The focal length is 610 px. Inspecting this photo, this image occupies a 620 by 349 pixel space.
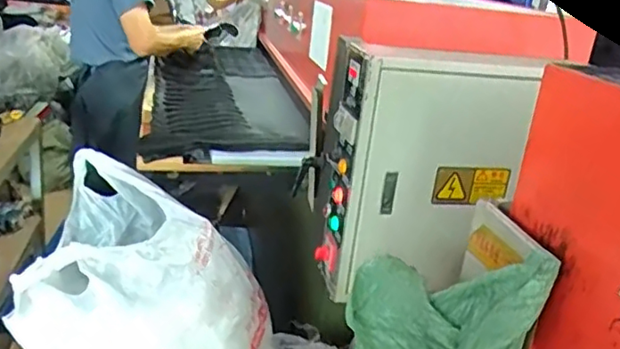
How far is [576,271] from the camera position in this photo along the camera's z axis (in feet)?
2.130

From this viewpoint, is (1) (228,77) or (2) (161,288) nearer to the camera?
(2) (161,288)

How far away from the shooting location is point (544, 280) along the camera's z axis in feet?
2.097

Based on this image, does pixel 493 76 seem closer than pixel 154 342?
Yes

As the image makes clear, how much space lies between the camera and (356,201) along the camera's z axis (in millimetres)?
1145

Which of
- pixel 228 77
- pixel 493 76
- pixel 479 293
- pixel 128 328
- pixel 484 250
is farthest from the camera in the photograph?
pixel 228 77

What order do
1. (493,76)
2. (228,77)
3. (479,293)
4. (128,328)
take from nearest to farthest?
(479,293) < (493,76) < (128,328) < (228,77)

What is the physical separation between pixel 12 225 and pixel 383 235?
3.575 feet

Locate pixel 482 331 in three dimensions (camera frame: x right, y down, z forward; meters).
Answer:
(0.191, 0.174, 0.672)

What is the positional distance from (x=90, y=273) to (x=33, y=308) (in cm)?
12.8

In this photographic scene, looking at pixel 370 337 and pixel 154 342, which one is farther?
pixel 154 342

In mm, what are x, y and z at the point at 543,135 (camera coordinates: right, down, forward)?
(270, -45, 700)

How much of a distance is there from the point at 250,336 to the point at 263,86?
3.605 feet

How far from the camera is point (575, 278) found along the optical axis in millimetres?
651

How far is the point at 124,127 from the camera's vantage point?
1995 millimetres

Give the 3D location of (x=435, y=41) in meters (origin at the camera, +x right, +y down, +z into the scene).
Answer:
(0.263, -0.280, 1.277)

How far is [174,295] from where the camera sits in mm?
1259

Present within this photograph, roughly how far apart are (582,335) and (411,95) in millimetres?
550

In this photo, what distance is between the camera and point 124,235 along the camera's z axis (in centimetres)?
157.9

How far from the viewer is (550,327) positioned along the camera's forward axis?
0.672 metres

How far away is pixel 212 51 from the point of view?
102.01 inches

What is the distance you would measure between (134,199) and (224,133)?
29.7 cm

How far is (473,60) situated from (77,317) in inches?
35.69
